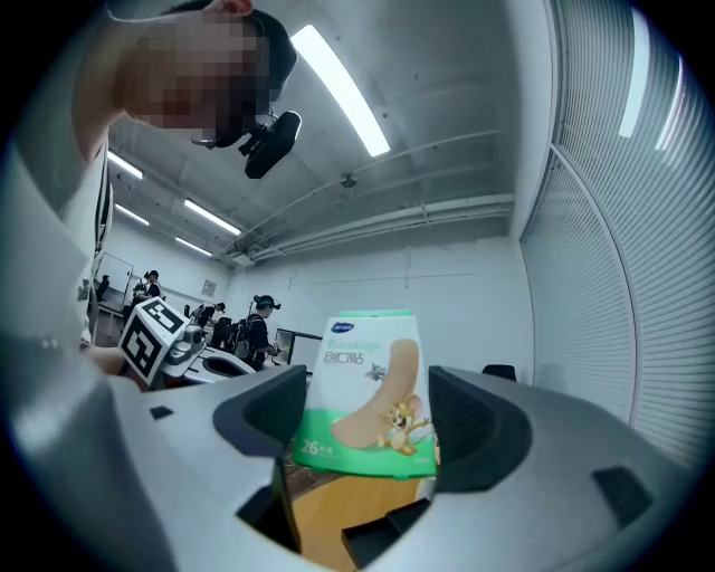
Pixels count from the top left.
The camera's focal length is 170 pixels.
1. How far from the camera would you say the point at column 318, row 320 is? Answer in feet. Leave out the unit.
8.9
2. What's the z-distance of the point at column 318, row 284 from the camera? Answer in feet. Leave out the unit.
9.9
3. Camera-to-point at column 222, row 201 range? Answer in feet. Leave out the unit.
9.9
4. Of the point at column 320, row 218 and the point at column 249, row 264, which is a longer way from the camera?
point at column 249, row 264
5. Let me know the depth of the point at column 375, row 201. Answer in feet. Leave out the unit.
9.1
6. How far into the scene is the point at column 373, row 245, counting from the camera? Answer in feet. Leave out the unit.
8.9
